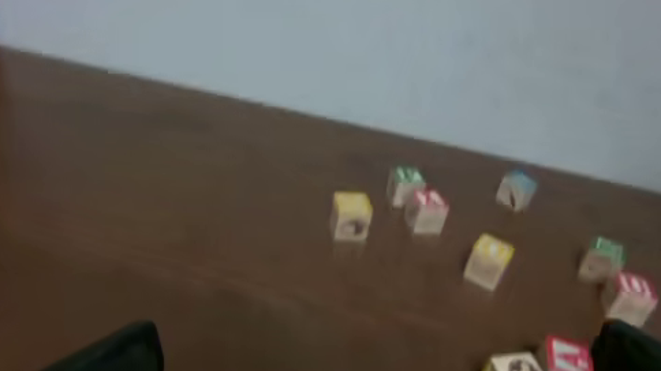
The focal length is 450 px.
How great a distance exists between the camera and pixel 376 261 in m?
0.37

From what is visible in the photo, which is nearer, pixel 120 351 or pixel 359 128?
pixel 120 351

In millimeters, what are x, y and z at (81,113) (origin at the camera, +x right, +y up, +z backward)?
(-273, 79, -515)

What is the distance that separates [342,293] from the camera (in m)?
0.34

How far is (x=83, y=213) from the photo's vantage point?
373mm

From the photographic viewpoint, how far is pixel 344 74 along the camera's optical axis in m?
0.58

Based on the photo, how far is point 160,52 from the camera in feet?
2.00

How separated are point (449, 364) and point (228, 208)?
0.23 meters

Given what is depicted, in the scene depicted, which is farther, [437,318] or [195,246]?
[195,246]

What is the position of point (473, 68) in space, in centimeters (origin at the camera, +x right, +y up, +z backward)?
(18.3, 14.9, -55.2)

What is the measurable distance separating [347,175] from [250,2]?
254mm

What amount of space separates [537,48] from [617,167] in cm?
21.4

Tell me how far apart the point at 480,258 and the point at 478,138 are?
0.927ft

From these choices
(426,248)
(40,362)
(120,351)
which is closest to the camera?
(120,351)

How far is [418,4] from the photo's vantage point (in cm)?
52.6

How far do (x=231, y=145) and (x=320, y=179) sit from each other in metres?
0.11

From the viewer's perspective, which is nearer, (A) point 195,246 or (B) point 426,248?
(A) point 195,246

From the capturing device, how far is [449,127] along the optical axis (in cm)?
59.6

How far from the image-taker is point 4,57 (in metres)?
0.61

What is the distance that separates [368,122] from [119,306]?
1.314ft

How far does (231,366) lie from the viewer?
0.891 feet

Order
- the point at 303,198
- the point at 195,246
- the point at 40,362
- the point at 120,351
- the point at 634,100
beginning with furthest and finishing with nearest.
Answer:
the point at 634,100 > the point at 303,198 > the point at 195,246 > the point at 40,362 > the point at 120,351

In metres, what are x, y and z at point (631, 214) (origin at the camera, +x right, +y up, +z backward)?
(0.377, -0.037, -0.518)
